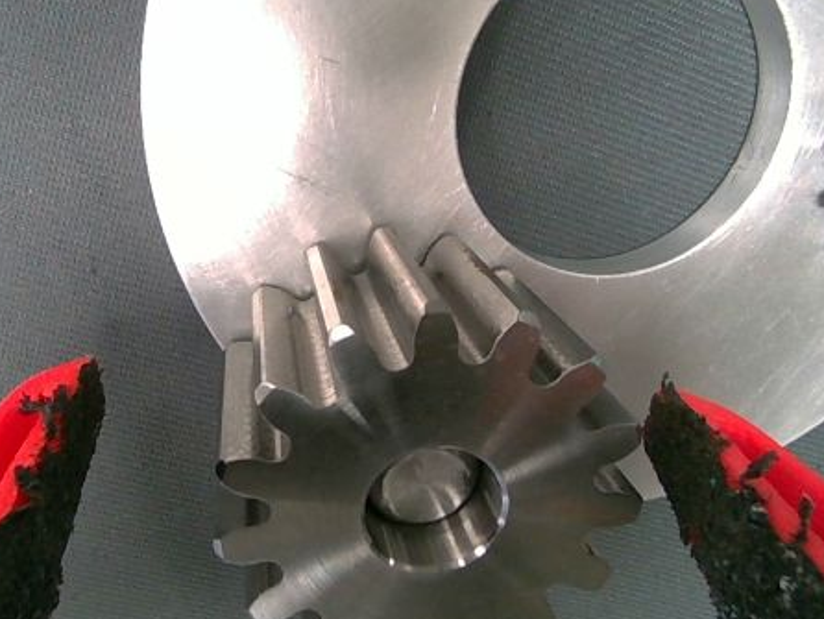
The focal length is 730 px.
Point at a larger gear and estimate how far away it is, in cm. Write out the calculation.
Pixel: (420, 457)
Endpoints: (222, 445), (636, 445)
Size in the image = 636 − 222 = 414 px
Real size ≈ 4.8 cm
Depth = focal length × real size / size in the image = 730 × 4.8 / 414 = 8.5 cm
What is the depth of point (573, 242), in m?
0.12
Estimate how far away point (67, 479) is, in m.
0.09
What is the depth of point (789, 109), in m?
0.11
